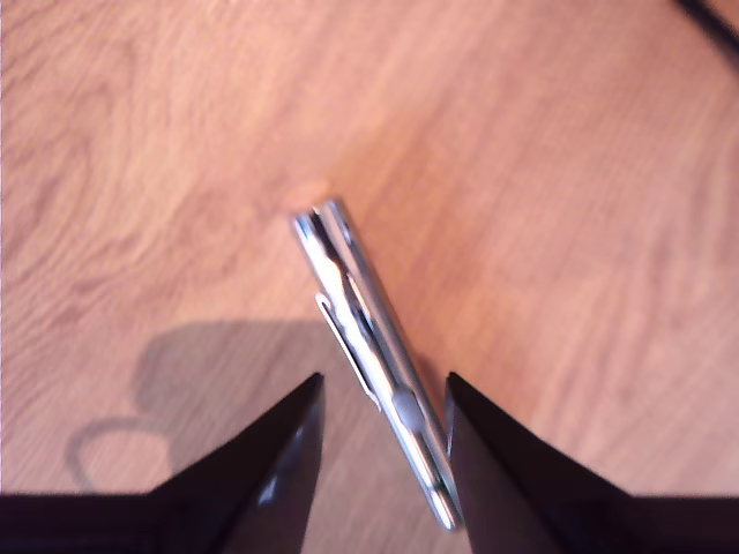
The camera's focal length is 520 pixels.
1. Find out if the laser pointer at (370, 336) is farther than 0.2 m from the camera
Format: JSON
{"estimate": false}
